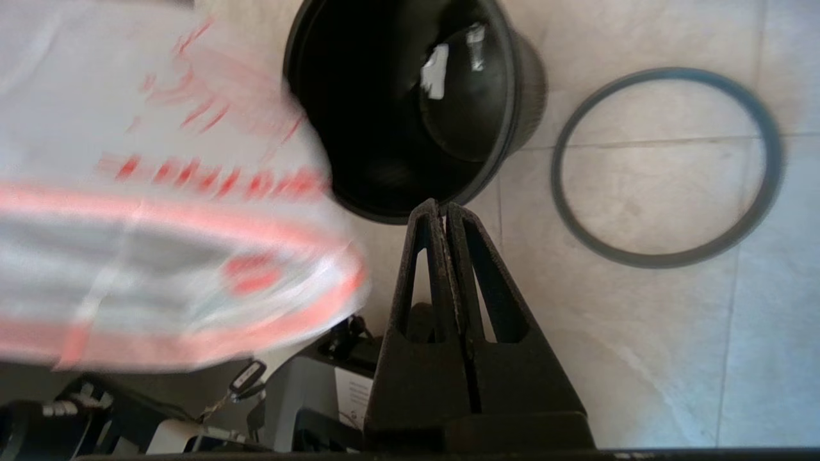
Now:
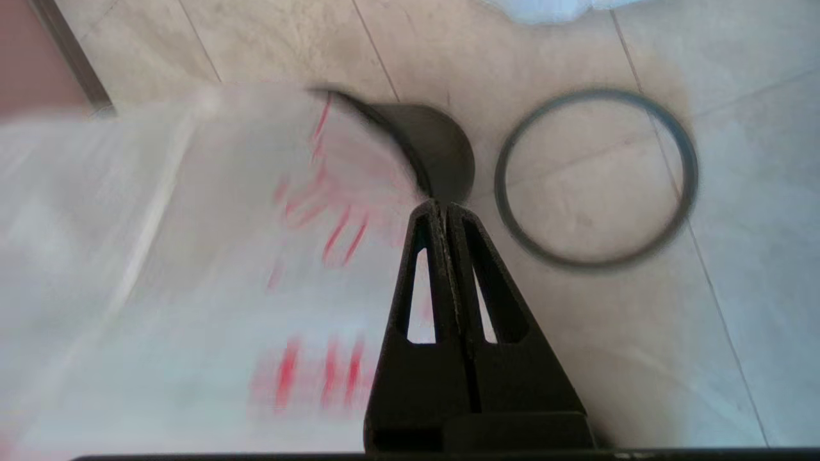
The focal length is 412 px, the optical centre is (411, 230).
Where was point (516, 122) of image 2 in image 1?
[605, 82]
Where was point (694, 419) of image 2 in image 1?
[655, 429]
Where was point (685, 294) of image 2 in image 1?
[701, 312]
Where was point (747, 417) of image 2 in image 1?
[706, 442]
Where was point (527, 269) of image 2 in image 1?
[554, 237]
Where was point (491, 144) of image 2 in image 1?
[569, 98]
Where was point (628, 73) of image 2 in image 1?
[750, 66]
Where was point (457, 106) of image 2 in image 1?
[550, 44]
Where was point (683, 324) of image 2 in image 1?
[686, 339]
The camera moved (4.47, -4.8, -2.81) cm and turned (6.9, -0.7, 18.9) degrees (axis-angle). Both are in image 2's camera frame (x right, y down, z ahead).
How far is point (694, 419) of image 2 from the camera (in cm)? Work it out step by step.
Same point in image 1: (655, 429)
Lens distortion: small
Corrected for the turn = (655, 429) rotated by (-6.9, 0.7, -18.9) degrees = (739, 396)
Shift in x = 739 - 694 = 45 px
Pixels from centre = 739 - 411 = 328 px
Depth = (focal length × move right - pixels from centre × move ahead) / shift = (412 × 4.47 - 328 × (-2.81)) / 45 = (1841.64 - (-921.68)) / 45 = 2763.32 / 45 = 61.4 cm
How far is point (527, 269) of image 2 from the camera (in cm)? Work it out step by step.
Same point in image 1: (554, 237)
Lens distortion: small
Corrected for the turn = (554, 237) rotated by (-6.9, 0.7, -18.9) degrees = (563, 238)
Shift in x = 563 - 527 = 36 px
Pixels from centre = 563 - 411 = 152 px
Depth = (focal length × move right - pixels from centre × move ahead) / shift = (412 × 4.47 - 152 × (-2.81)) / 36 = (1841.64 - (-427.12)) / 36 = 2268.76 / 36 = 63.0 cm
